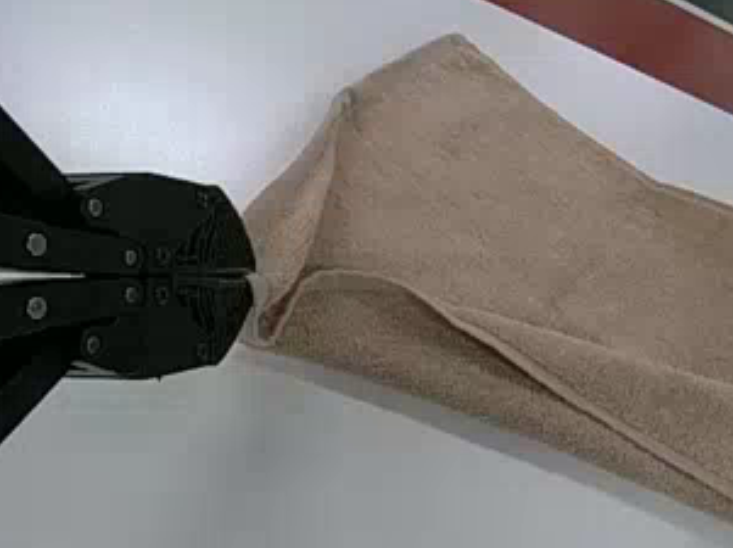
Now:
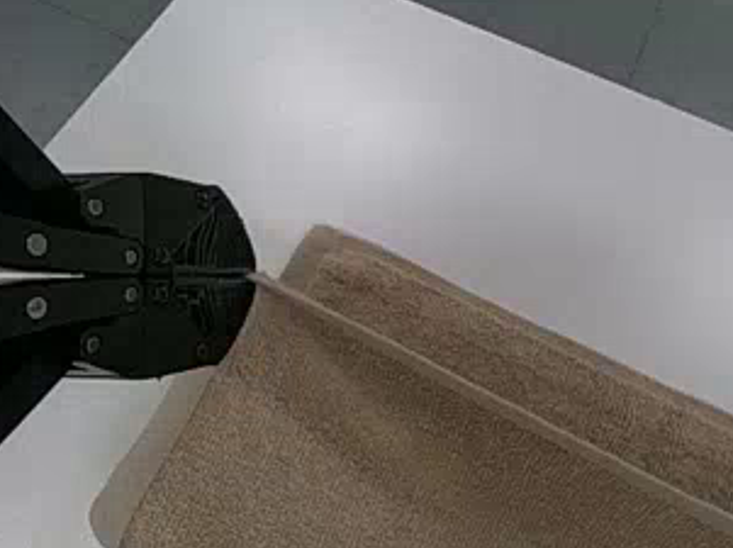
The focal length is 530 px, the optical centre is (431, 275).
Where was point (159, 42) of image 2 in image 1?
out of view
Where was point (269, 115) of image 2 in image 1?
out of view
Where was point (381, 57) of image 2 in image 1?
out of view
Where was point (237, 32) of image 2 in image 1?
out of view
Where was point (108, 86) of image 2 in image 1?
out of view
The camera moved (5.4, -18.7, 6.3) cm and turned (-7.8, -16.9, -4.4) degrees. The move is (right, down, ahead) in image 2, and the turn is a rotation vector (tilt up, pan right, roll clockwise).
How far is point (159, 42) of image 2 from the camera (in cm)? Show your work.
In image 1: out of view, so can't triangulate
Depth ≈ 31.4 cm
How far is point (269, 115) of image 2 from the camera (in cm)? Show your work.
In image 1: out of view, so can't triangulate
Depth ≈ 30.4 cm
